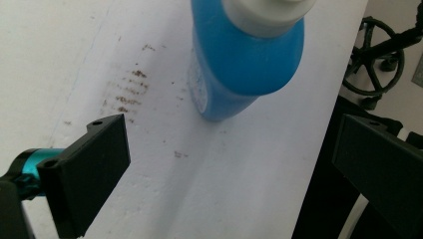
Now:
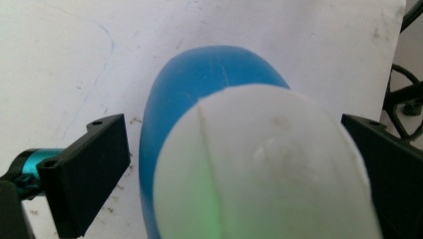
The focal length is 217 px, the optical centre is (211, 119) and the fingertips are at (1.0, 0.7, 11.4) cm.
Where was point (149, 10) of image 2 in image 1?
out of view
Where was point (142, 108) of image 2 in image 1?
[154, 36]
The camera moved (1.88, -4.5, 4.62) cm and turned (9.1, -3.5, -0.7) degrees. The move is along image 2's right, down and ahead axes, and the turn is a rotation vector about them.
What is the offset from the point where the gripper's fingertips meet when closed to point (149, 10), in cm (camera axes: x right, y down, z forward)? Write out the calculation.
Match in image 1: out of view, so can't triangulate
Depth: about 25.1 cm
Right of the camera: about -7.3 cm
Down from the camera: about -12.7 cm
From the fingertips = (right, down, depth) - fingertips = (-7.3, -12.7, 25.1) - (1.0, 0.7, 11.4) = (-8.3, -13.4, 13.7) cm
If I closed now, would that point be between the fingertips? no
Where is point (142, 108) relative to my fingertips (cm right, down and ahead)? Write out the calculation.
Match in image 1: (154, 36)
Lens distortion: small
Corrected for the turn = (154, 36) rotated by (-9.1, 3.5, 0.7) degrees = (171, 74)
Disparity in y = 74 - 108 = -34 px
Pixels from centre = 74 - 119 = -45 px
Depth = (focal length * move down - pixels from centre * move ahead) / disparity = (217 * (-4.5) - (-45) * 4.62) / (-34) = (-976.5 - (-207.9)) / (-34) = -768.6 / (-34) = 22.6 cm
Right of the camera = (x - centre x) * depth / focal length = (142 - 211) * 22.6 / 217 = -7.2 cm
Down from the camera = (y - centre y) * depth / focal length = (108 - 119) * 22.6 / 217 = -1.1 cm
From the fingertips = (right, down, depth) - fingertips = (-7.2, -1.1, 22.6) - (1.0, 0.7, 11.4) = (-8.2, -1.8, 11.2) cm
If I closed now, would that point be between the fingertips? no
